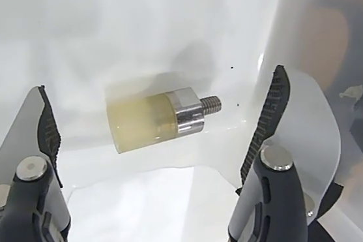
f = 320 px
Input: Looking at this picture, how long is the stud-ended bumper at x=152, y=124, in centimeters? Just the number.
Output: 6.1
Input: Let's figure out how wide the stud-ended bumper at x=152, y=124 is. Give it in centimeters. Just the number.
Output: 2.5
